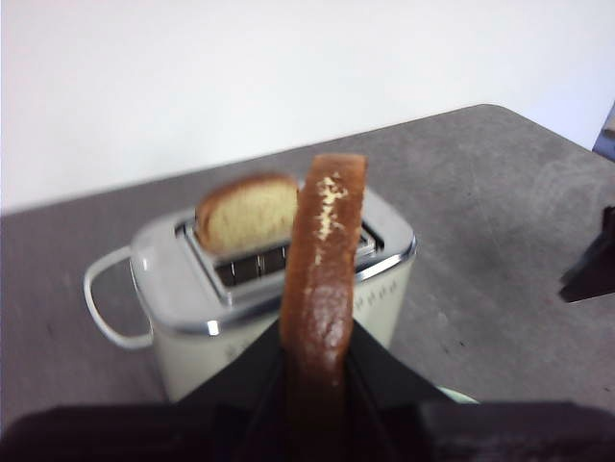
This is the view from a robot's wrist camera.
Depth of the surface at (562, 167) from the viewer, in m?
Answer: It's 0.92 meters away.
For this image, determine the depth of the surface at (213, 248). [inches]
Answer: Close to 15 inches.
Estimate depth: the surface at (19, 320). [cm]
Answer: I'd estimate 55 centimeters.
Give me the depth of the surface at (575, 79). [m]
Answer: Estimated at 1.29 meters.
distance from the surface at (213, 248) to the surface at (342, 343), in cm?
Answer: About 31 centimeters, straight-line.
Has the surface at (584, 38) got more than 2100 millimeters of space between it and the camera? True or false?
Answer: False
